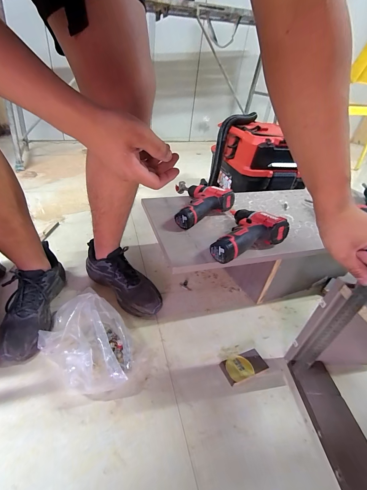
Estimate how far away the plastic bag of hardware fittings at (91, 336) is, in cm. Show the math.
Edge pixels: (60, 306), (120, 385)
Actual span ≈ 21.7 cm
Apparent span = √((120 − 60)² + (385 − 306)²) = 99 px
Focal length ≈ 230 px
Depth = focal length × actual span ÷ apparent span = 230 × 21.7 ÷ 99 = 50.4 cm
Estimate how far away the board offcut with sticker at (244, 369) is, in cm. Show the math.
Edge pixels: (224, 374), (261, 357)
Actual span ≈ 9.1 cm
Apparent span = √((261 − 224)² + (374 − 357)²) = 41 px
Depth = focal length × actual span ÷ apparent span = 230 × 9.1 ÷ 41 = 51.0 cm
